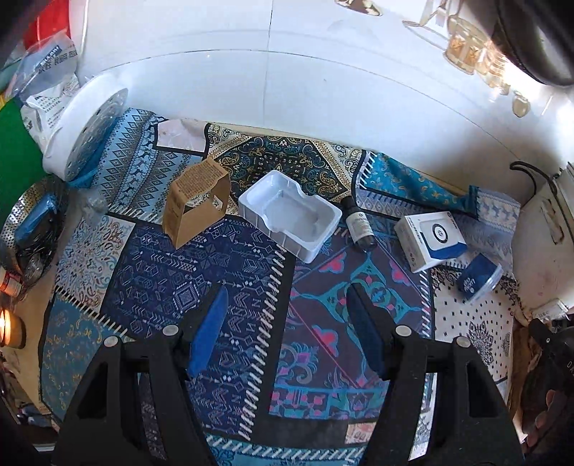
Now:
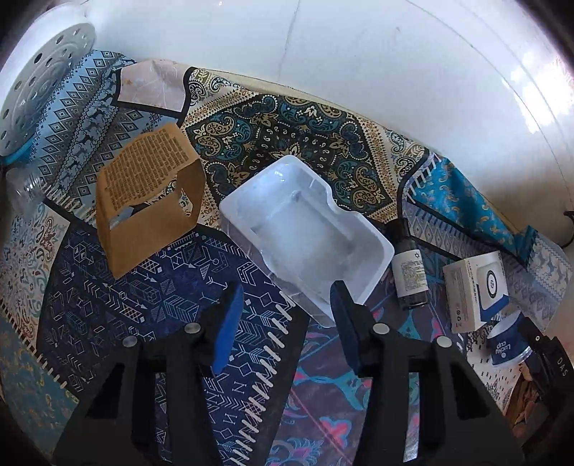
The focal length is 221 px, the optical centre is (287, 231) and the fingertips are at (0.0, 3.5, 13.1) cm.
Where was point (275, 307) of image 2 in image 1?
[274, 252]
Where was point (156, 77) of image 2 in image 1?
[184, 130]
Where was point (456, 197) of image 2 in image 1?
[398, 178]
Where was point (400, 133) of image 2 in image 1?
[342, 144]
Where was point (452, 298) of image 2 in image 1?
[404, 246]
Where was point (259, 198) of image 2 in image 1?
[260, 195]
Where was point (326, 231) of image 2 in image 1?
[301, 209]
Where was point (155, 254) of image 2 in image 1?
[201, 232]
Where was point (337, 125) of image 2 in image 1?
[300, 148]
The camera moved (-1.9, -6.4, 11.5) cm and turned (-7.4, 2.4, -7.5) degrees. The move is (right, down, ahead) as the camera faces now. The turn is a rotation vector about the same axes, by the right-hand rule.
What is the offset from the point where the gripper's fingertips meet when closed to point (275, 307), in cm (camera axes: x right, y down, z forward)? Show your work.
Same point in image 1: (274, 252)
Lens distortion: small
Corrected for the turn = (274, 252) rotated by (7.4, -2.4, 7.5) degrees = (264, 221)
Disparity in y = 221 - 307 = -86 px
Pixels from centre = 221 - 231 = -10 px
Depth = (focal length * move down - pixels from centre * move ahead) / disparity = (221 * (-6.4) - (-10) * 11.5) / (-86) = (-1414.4 - (-115)) / (-86) = -1299.4 / (-86) = 15.1 cm
Right of the camera ≈ -0.9 cm
Down from the camera ≈ 5.4 cm
Offset = (right, down, depth) - fingertips = (-0.9, 5.4, 15.1) - (0.0, 3.5, 13.1) = (-0.9, 1.9, 2.0) cm
Would closing now pinch that exact spot? no
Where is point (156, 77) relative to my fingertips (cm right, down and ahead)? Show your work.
Same point in image 1: (184, 130)
Lens distortion: too large to triangulate
Depth ≈ 15.4 cm
Right of the camera ≈ -13.4 cm
Down from the camera ≈ -15.8 cm
Offset = (right, down, depth) - fingertips = (-13.4, -15.8, 15.4) - (0.0, 3.5, 13.1) = (-13.4, -19.3, 2.3) cm
Would closing now pinch that exact spot? no
